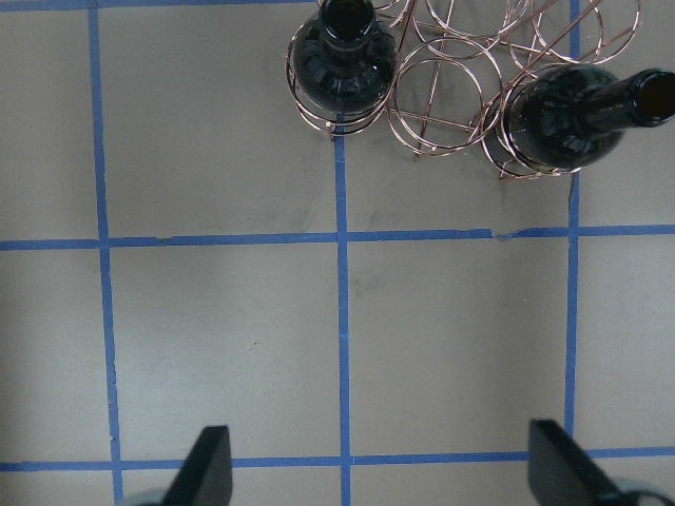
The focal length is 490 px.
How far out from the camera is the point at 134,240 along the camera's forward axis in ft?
1.632

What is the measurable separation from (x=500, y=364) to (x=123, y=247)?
1.337 feet

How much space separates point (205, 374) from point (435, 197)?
0.301 m

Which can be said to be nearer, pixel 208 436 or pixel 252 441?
pixel 208 436

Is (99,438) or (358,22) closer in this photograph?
(358,22)

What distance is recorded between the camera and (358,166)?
0.492 m

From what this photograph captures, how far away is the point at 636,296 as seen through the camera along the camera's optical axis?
0.504 meters

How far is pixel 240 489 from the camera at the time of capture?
52.1cm

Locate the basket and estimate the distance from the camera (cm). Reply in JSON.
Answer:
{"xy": [443, 95], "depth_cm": 48.6}

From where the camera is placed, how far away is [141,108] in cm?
48.6

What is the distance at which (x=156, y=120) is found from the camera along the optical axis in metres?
0.487

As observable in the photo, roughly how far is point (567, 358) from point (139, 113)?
50.6 cm

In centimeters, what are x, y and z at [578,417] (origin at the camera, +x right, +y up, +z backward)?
(24.9, -17.9, -51.5)

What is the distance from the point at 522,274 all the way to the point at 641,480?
0.862ft

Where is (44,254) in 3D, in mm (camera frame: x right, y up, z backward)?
(-307, -5, -498)

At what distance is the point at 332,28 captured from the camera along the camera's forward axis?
0.775 ft

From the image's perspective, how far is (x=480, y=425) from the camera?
0.516m

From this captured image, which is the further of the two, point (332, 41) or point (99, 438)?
point (99, 438)
